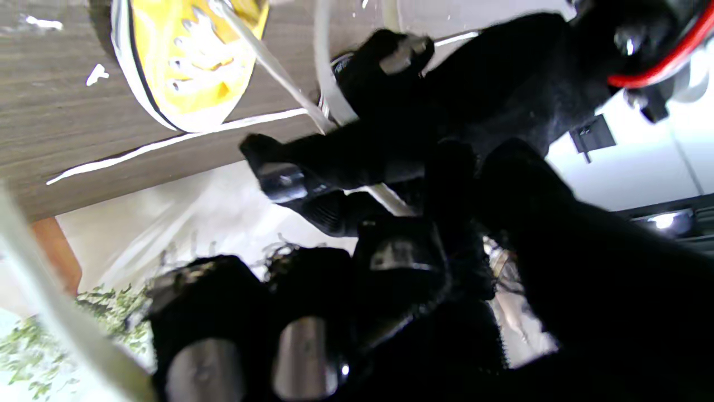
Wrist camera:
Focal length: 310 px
* **measured depth of pixel (72, 378) (millimetres):** 351
* **camera proximity pixel (502, 130) vs pixel (169, 211):** pixel (502, 130)
* **measured depth of pixel (392, 338) (millimetres):** 65
* **distance from pixel (72, 378) to pixel (392, 338) (millimetres):** 477
